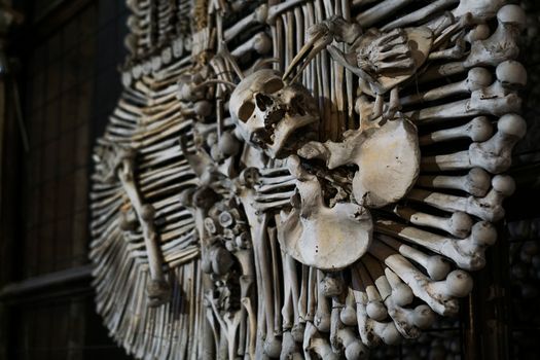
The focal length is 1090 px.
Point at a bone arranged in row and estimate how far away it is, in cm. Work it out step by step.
Position in the image: (478, 97)
Edges: (408, 115), (526, 81)
Size in pixels = sqrt((526 - 408)^2 + (115 - 81)^2) = 123 px
Real size: about 18.4 cm
Depth = focal length * real size / size in pixels = 1090 * 18.4 / 123 = 163.1 cm
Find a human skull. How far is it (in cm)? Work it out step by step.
Position in the image: (271, 111)
Edges: (232, 92), (312, 132)
Size in pixels = sqrt((312 - 232)^2 + (132 - 92)^2) = 89 px
Real size: about 14.9 cm
Depth = focal length * real size / size in pixels = 1090 * 14.9 / 89 = 182.5 cm
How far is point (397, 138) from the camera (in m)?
1.71
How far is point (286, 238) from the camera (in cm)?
184.6
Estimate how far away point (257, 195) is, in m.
1.97
